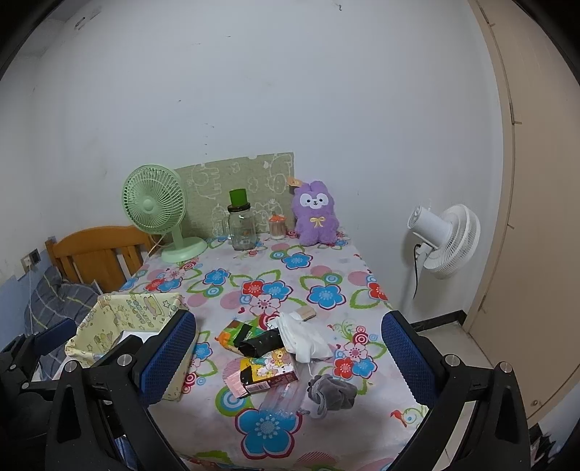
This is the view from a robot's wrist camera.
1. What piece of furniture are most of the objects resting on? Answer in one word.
Table
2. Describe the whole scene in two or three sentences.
A table with a colourful flower-patterned cover stands against a pale wall, holding a green fan, a jar with a green top, a purple plush toy, a shallow box and a cluster of small packages and crumpled items. A white fan stands to the right of the table, and a wooden chair or bench back is visible on the left. Black gripper fingers with blue inner pads reach in from both lower sides.
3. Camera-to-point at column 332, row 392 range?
Its depth is about 21.5 centimeters.
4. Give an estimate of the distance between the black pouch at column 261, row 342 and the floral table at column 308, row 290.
I get 21.5 centimeters.
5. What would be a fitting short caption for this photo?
Robot grippers facing a cluttered flower-patterned table
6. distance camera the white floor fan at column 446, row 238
Depth: 63.6 centimeters.
